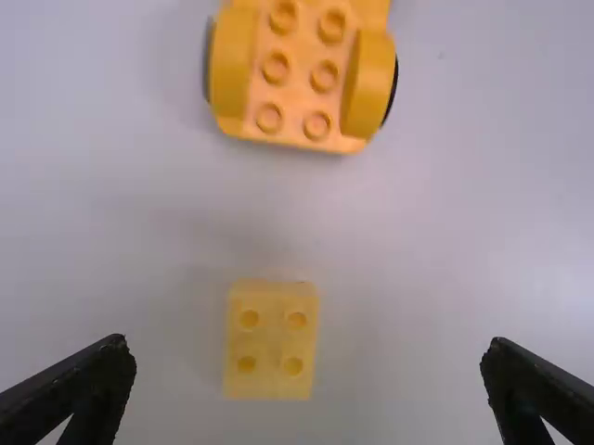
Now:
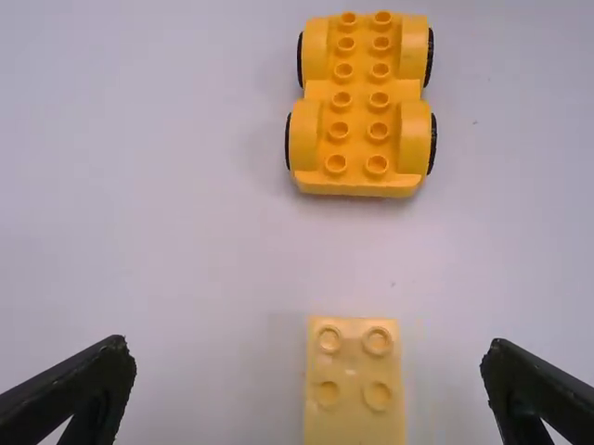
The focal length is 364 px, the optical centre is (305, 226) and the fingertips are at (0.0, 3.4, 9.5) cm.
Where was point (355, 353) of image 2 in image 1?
[274, 328]
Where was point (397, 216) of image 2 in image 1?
[335, 169]
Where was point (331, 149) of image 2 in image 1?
[265, 92]
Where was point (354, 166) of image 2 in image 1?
[291, 121]
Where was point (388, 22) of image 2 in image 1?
out of view
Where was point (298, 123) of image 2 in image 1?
[225, 51]
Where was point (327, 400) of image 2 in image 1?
[247, 370]
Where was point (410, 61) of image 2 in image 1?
out of view
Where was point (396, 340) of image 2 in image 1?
[314, 320]
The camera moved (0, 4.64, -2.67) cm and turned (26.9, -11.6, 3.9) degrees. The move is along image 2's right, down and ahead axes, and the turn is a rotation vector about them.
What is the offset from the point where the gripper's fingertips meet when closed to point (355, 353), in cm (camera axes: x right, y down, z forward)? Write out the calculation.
Same point in image 1: (274, 328)
Lens distortion: small
Without the rotation = (274, 328) rotated by (-26.9, 11.6, -3.9) degrees = (368, 562)
Shift in y = 562 − 353 = 209 px
Pixels from centre = 562 − 226 = 336 px
Depth = (focal length × move down − pixels from centre × move ahead) / shift = (364 × 4.64 − 336 × (-2.67)) / 209 = (1688.96 − (-897.12)) / 209 = 2586.08 / 209 = 12.4 cm
Right of the camera = (x − centre x) × depth / focal length = (355 − 305) × 12.4 / 364 = 1.7 cm
Down from the camera = (y − centre y) × depth / focal length = (353 − 226) × 12.4 / 364 = 4.3 cm
Offset = (right, down, depth) − fingertips = (1.7, 4.3, 12.4) − (0.0, 3.4, 9.5) = (1.7, 0.9, 2.9) cm
Is that point where the fingertips would close? no
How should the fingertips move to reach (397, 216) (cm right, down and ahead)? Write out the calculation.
Same point in image 1: (335, 169)
Lens distortion: small
Without the rotation = (335, 169) rotated by (-26.9, 11.6, -3.9) degrees = (417, 341)
Shift in y = 341 − 216 = 125 px
Pixels from centre = 341 − 226 = 115 px
Depth = (focal length × move down − pixels from centre × move ahead) / shift = (364 × 4.64 − 115 × (-2.67)) / 125 = (1688.96 − (-307.05)) / 125 = 1996.01 / 125 = 16.0 cm
Right of the camera = (x − centre x) × depth / focal length = (397 − 305) × 16.0 / 364 = 4.0 cm
Down from the camera = (y − centre y) × depth / focal length = (216 − 226) × 16.0 / 364 = -0.4 cm
Offset = (right, down, depth) − fingertips = (4.0, -0.4, 16.0) − (0.0, 3.4, 9.5) = (4.0, -3.8, 6.5) cm
Is that point where the fingertips would close? no
